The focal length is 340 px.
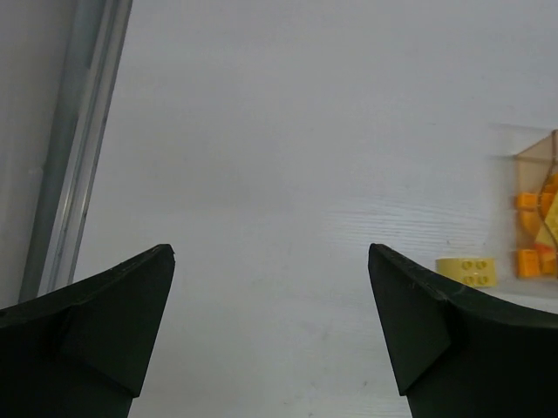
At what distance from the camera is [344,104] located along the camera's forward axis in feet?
1.39

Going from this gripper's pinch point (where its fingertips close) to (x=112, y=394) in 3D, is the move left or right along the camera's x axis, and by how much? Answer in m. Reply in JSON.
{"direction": "left", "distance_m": 0.042}

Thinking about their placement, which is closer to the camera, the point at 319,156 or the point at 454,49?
the point at 319,156

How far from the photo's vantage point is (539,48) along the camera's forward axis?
1.464ft

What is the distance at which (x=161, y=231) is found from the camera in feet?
1.27

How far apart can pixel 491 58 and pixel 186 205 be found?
43.3cm

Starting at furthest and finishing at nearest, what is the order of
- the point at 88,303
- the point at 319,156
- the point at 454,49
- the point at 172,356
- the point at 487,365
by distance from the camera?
the point at 454,49
the point at 319,156
the point at 172,356
the point at 88,303
the point at 487,365

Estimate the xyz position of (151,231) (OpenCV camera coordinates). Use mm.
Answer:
(-148, 20, 386)

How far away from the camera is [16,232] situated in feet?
1.34

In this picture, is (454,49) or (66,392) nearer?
(66,392)

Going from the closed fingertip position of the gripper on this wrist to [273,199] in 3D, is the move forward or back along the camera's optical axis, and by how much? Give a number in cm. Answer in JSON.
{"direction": "forward", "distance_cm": 24.7}

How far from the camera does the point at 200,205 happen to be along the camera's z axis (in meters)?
0.39

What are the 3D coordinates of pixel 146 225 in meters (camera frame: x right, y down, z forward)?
(-0.154, 0.014, 0.387)

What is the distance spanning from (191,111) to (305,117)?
14.0 cm

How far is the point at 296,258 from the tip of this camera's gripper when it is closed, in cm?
23.8

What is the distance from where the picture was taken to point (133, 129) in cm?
41.0

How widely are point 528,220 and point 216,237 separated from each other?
14.23 inches

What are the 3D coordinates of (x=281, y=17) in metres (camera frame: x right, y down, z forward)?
(0.000, -0.258, 0.445)

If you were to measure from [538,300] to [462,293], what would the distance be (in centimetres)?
39.3

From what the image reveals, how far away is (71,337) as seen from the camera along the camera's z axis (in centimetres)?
7.8

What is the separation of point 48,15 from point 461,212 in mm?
579

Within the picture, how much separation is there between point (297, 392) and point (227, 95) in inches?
13.83

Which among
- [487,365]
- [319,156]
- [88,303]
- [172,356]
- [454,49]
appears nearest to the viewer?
[487,365]

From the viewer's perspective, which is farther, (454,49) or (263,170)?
(454,49)

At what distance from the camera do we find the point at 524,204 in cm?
39.4

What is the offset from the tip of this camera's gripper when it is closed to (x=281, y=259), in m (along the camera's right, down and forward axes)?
(0.005, 0.035, 0.234)

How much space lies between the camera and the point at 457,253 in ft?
1.28
